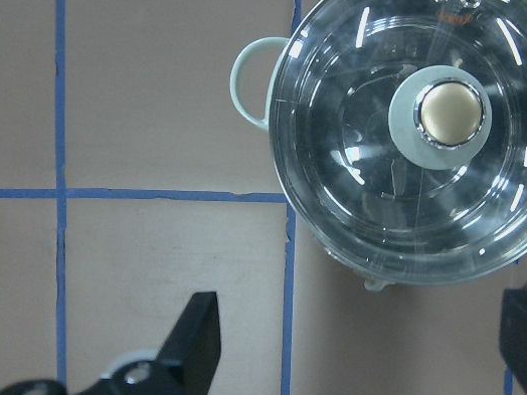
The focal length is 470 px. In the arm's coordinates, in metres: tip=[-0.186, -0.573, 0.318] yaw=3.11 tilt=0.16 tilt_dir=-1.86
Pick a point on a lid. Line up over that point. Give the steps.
Lid: at (431, 100)
Going straight down, the gripper lands at: (335, 225)
Gap right in the image ≈ 0.056 m
Gap up in the image ≈ 0.085 m
Image right, in the arm's axes = (cos(yaw), sin(yaw)) = (cos(3.11), sin(3.11)) = (-1.000, 0.032)
Image up, in the arm's axes = (-sin(yaw), cos(yaw)) = (-0.032, -1.000)
Move = gap right × image right + gap up × image up = 0.056 × (-1.000, 0.032) + 0.085 × (-0.032, -1.000) = (-0.059, -0.083) m
Goal = tip + move = (-0.186, -0.573) + (-0.059, -0.083) = (-0.245, -0.656) m
Length of the move = √((-0.059)² + (-0.083)²) = 0.102 m
Lined up to begin with (within 0.02 m)? 0.102 ≥ 0.02, so no
